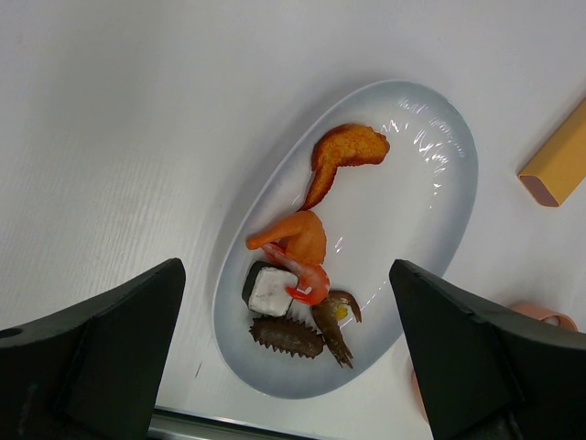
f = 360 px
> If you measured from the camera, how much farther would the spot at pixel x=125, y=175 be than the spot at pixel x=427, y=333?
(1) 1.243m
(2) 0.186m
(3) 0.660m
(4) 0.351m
2
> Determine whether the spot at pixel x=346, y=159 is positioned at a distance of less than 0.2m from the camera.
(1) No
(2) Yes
1
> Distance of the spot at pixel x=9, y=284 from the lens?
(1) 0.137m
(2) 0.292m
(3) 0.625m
2
